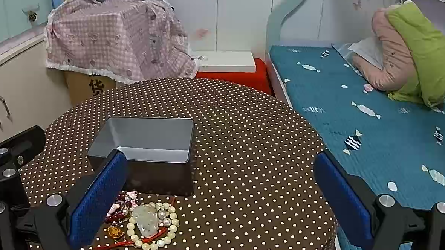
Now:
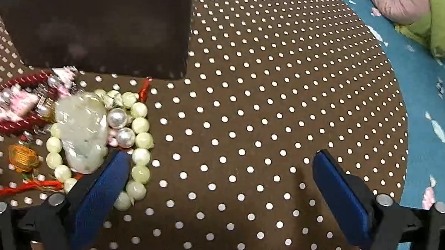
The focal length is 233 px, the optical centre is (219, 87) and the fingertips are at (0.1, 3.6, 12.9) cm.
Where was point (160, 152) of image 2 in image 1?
[183, 228]
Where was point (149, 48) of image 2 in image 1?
[174, 183]
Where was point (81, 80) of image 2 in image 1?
[140, 197]
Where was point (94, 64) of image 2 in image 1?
[146, 189]
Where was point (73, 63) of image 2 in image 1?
[134, 188]
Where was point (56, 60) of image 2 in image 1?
[124, 186]
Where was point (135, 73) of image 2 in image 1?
[168, 193]
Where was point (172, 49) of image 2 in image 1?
[185, 183]
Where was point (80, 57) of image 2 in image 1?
[138, 185]
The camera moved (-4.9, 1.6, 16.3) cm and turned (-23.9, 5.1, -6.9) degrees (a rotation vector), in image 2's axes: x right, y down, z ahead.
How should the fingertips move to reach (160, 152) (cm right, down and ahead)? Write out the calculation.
Same point in image 1: (183, 228)
Lens distortion: too large to triangulate
Estimated depth ≈ 12.5 cm
Right of the camera ≈ -3.4 cm
Down from the camera ≈ 3.6 cm
Offset = (right, down, depth) − fingertips = (-3.4, 3.6, 12.5) − (0.1, 3.6, 12.9) = (-3.5, 0.0, -0.4) cm
Between the fingers? maybe
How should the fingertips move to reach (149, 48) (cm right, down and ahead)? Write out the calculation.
Same point in image 1: (174, 183)
Lens distortion: too large to triangulate
Estimated depth ≈ 13.6 cm
Right of the camera ≈ -4.3 cm
Down from the camera ≈ -2.4 cm
Offset = (right, down, depth) − fingertips = (-4.3, -2.4, 13.6) − (0.1, 3.6, 12.9) = (-4.4, -6.0, 0.7) cm
Between the fingers? no
